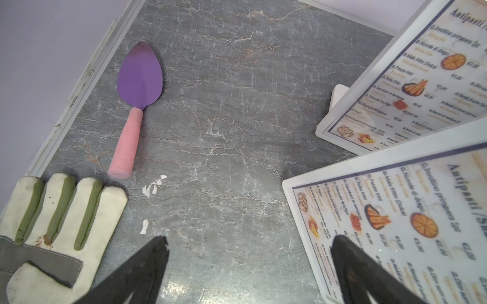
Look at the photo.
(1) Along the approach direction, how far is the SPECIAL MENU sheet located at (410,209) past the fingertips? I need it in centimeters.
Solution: 3.4 centimeters.
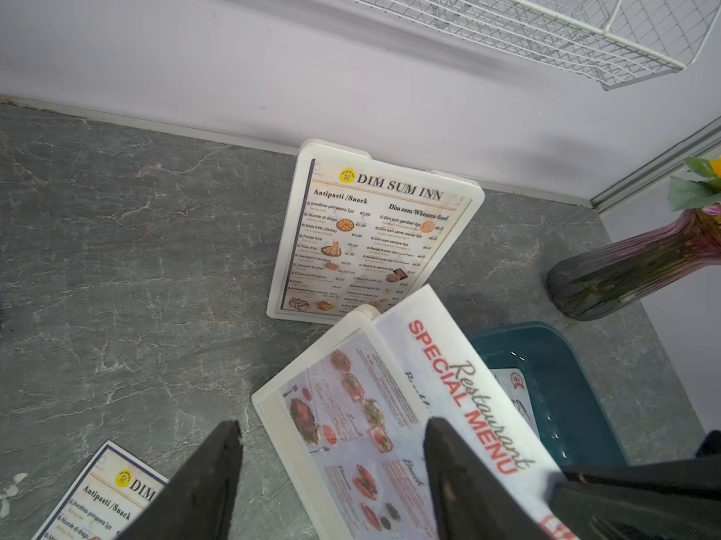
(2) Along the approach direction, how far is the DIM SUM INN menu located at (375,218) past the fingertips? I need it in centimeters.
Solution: 20.7 centimeters.
